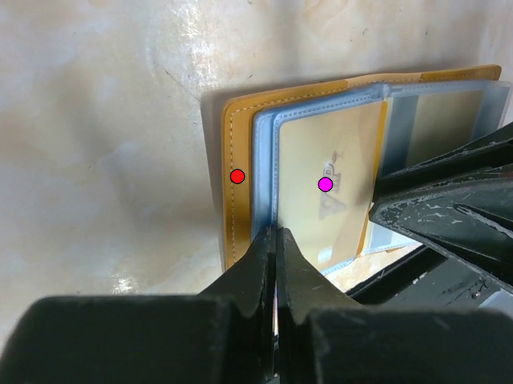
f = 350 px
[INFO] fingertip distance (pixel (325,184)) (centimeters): 3.2
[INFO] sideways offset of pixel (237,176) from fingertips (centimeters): left 1.4
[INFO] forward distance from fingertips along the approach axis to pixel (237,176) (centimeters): 0.7
